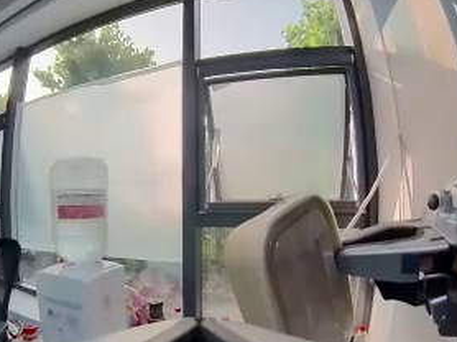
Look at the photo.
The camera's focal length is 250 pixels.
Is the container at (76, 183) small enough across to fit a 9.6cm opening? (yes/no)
No
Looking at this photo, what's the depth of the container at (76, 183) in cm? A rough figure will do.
101cm
